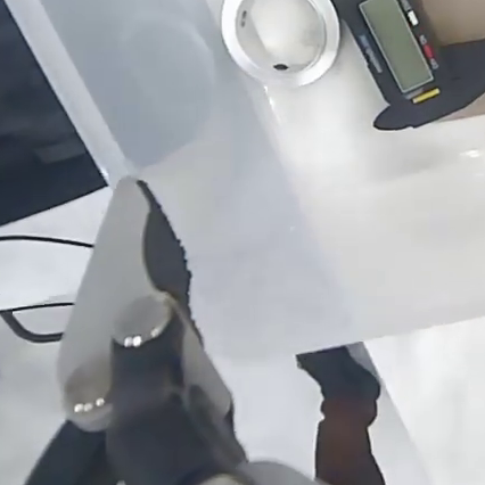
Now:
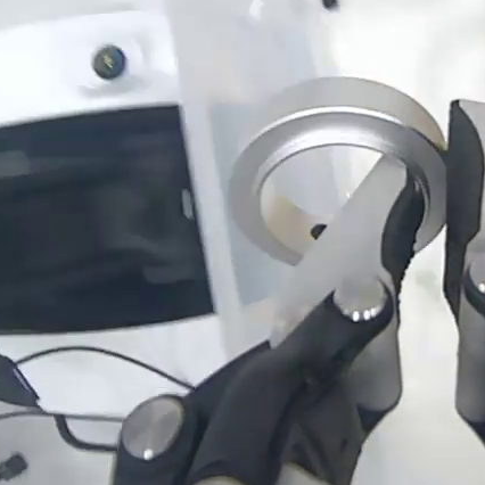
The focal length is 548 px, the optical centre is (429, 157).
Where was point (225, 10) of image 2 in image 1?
out of view
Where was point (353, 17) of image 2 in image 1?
out of view
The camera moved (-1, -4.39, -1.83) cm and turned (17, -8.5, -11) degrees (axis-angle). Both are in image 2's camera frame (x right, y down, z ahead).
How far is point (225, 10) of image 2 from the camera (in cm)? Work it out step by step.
Same point in image 1: out of view, so can't triangulate
Depth by eye ≈ 19.1 cm
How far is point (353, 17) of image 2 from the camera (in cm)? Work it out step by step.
Same point in image 1: out of view, so can't triangulate
Depth by eye ≈ 25.6 cm
